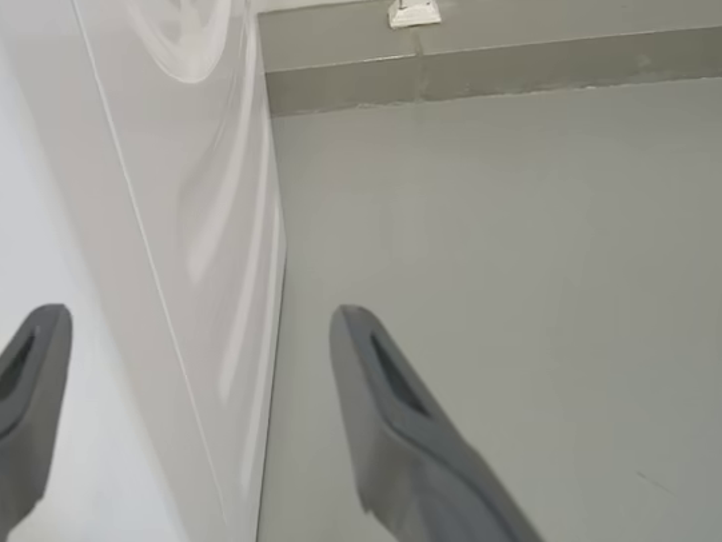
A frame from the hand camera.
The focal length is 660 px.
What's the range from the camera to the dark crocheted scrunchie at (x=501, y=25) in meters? No dark crocheted scrunchie in this image
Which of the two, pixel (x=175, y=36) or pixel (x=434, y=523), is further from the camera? Pixel (x=175, y=36)
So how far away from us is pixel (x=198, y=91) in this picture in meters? Approx. 0.323 meters
